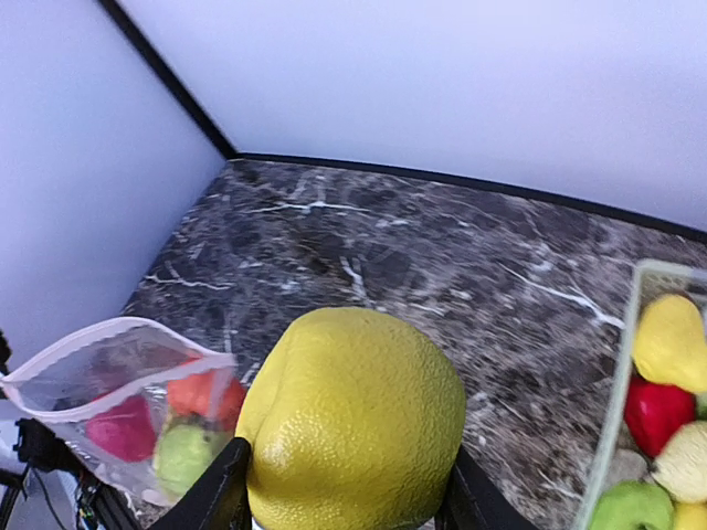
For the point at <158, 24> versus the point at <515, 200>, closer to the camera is the point at <515, 200>.
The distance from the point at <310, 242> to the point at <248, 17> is thirty-eight centimetres.
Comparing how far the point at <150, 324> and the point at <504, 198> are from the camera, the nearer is the point at <150, 324>.
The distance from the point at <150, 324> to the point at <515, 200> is forty-seven centimetres.
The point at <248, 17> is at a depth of forty-eight centimetres.
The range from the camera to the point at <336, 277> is fifty-four centimetres.
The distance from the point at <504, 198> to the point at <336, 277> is twenty-seven centimetres.
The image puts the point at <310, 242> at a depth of sixty centimetres.
